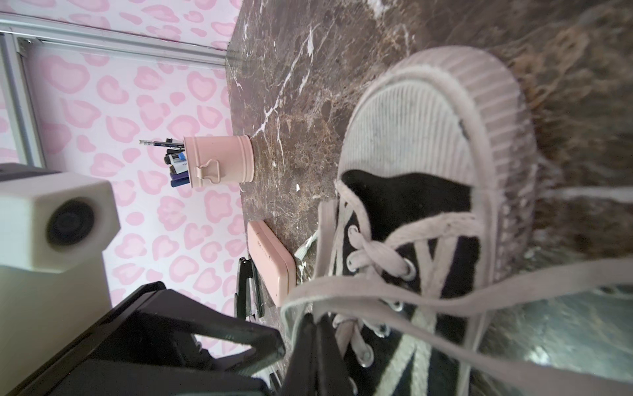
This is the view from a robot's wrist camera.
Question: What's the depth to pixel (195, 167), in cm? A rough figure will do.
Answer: 39 cm

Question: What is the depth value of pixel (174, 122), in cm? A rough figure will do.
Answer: 58 cm

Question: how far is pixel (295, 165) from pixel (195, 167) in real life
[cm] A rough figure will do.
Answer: 22 cm

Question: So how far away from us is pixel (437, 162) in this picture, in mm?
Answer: 80 mm

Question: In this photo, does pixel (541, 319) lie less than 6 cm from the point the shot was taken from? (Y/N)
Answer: N

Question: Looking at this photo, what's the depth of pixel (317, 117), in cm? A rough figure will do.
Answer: 22 cm

